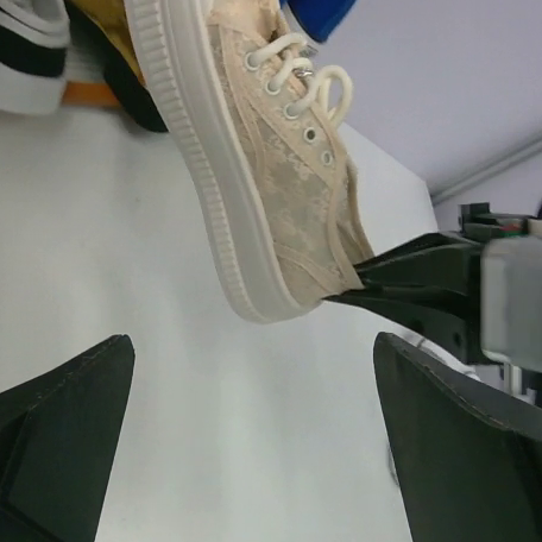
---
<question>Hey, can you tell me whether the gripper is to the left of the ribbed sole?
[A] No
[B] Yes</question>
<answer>A</answer>
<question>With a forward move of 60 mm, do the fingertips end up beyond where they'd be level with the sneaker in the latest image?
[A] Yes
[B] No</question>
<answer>B</answer>
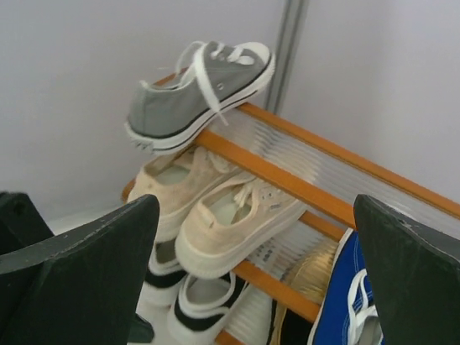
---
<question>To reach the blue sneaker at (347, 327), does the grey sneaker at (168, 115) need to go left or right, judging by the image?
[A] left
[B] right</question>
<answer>B</answer>
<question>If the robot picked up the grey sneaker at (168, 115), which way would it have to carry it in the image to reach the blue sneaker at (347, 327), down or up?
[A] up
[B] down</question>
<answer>B</answer>
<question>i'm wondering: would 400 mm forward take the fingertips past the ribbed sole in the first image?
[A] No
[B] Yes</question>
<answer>B</answer>
